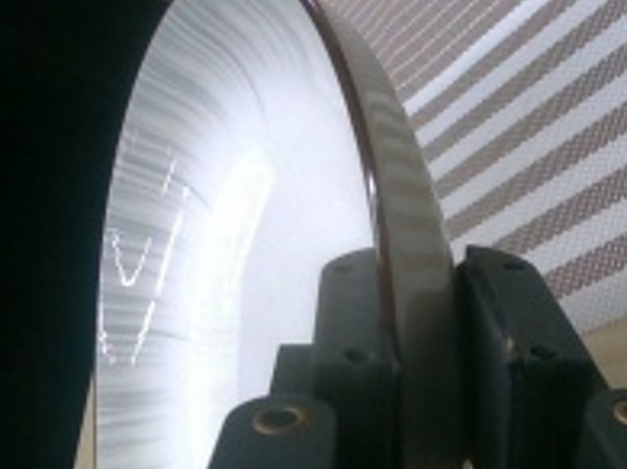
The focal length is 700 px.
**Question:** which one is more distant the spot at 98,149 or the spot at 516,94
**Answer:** The spot at 98,149 sits farther back.

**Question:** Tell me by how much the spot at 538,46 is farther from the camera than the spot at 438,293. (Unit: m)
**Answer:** It's 0.19 m deeper.

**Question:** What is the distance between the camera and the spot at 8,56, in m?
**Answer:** Around 1.57 m.

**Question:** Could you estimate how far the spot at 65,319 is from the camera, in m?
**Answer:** Around 1.62 m.

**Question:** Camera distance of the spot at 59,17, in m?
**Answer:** 1.58 m, roughly.

